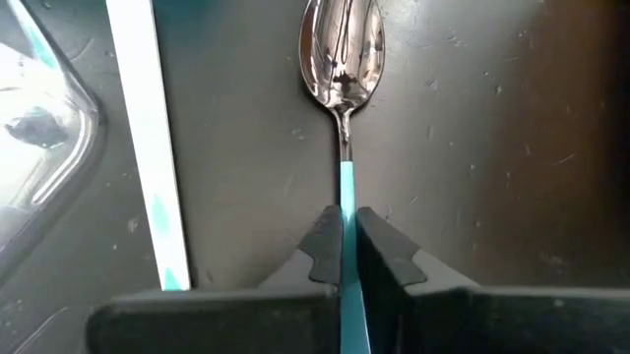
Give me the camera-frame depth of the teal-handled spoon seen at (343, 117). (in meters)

0.105 m

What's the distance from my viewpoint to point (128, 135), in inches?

3.8 in

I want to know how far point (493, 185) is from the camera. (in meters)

0.114 m

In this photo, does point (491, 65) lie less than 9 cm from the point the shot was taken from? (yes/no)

no

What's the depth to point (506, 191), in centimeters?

11.5 cm

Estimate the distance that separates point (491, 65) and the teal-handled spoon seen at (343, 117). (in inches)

2.9 in

